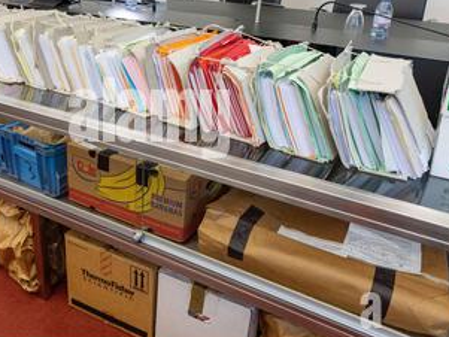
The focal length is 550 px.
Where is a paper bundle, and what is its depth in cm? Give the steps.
Position in the image: (294, 102)
Endpoints: (287, 48), (303, 157)
Span in the image = √((303 − 287)² + (157 − 48)²) = 110 px
Physical span ≈ 27.4 cm
Depth = focal length × physical span ÷ span in the image = 550 × 27.4 ÷ 110 = 137.0 cm
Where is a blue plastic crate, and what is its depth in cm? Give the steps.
Position in the image: (35, 161)
Endpoints: (3, 136), (66, 187)
Span in the image = √((66 − 3)² + (187 − 136)²) = 81 px
Physical span ≈ 26.6 cm
Depth = focal length × physical span ÷ span in the image = 550 × 26.6 ÷ 81 = 180.6 cm
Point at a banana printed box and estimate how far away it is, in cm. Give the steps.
Position in the image: (136, 191)
Endpoints: (67, 164), (202, 215)
Span in the image = √((202 − 67)² + (215 − 164)²) = 144 px
Physical span ≈ 42.7 cm
Depth = focal length × physical span ÷ span in the image = 550 × 42.7 ÷ 144 = 163.1 cm
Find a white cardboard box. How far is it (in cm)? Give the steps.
Position in the image: (205, 322)
Endpoints: (157, 304), (255, 333)
Span in the image = √((255 − 157)² + (333 − 304)²) = 102 px
Physical span ≈ 30.6 cm
Depth = focal length × physical span ÷ span in the image = 550 × 30.6 ÷ 102 = 165.0 cm
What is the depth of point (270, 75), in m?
1.331
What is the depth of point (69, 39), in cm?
166.5
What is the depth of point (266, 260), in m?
1.408
